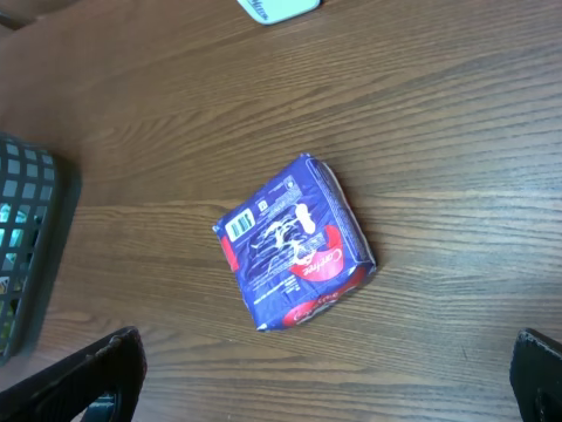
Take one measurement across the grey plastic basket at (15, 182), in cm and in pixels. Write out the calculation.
Real span ≈ 32.3 cm
Edge pixels: (16, 140), (16, 351)
Span in pixels = 351 − 140 = 211 px
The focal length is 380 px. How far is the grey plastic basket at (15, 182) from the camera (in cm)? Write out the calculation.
Depth = focal length × real span ÷ span in pixels = 380 × 32.3 ÷ 211 = 58.2 cm
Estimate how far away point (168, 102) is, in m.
0.532
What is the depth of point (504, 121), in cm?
32.2
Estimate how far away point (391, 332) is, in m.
0.349
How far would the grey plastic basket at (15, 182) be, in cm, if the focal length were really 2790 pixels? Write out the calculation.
Depth = focal length × real span ÷ span in pixels = 2790 × 32.3 ÷ 211 = 427.1 cm
